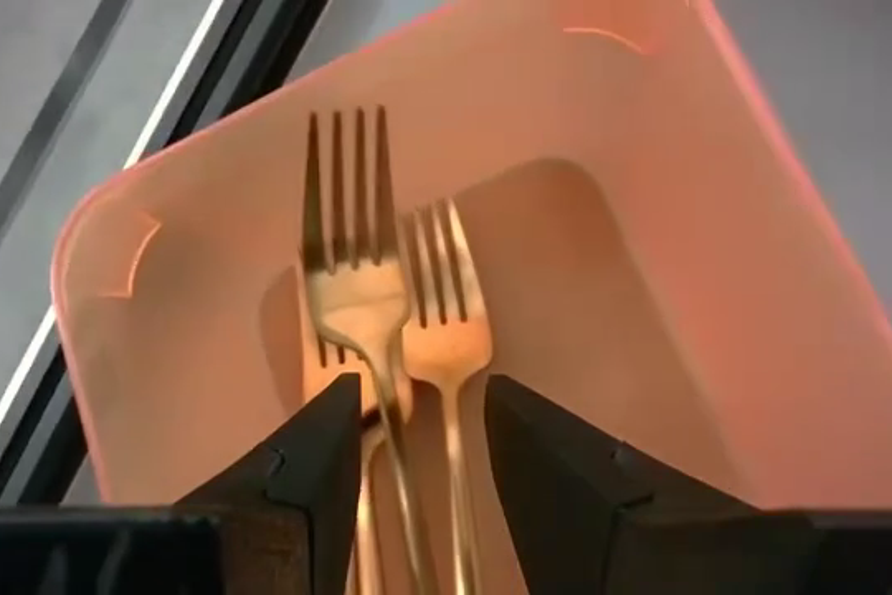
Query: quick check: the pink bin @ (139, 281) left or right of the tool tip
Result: Left.
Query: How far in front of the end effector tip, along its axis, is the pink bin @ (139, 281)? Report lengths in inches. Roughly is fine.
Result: 1 inch.
